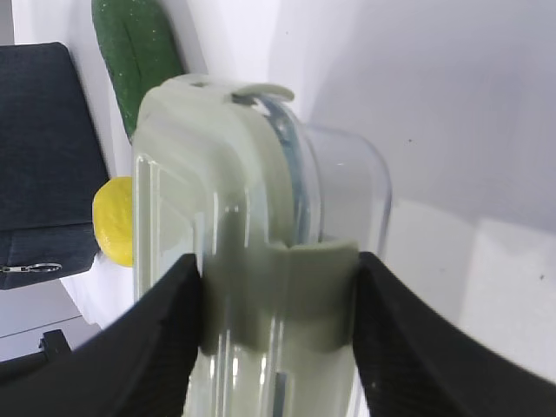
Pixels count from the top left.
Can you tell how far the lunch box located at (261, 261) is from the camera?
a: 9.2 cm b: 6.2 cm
a
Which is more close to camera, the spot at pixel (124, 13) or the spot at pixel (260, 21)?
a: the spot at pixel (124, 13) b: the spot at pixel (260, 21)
b
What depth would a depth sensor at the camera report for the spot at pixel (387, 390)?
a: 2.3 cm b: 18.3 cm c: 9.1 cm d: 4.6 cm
c
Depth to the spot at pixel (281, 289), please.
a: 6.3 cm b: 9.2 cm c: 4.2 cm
b
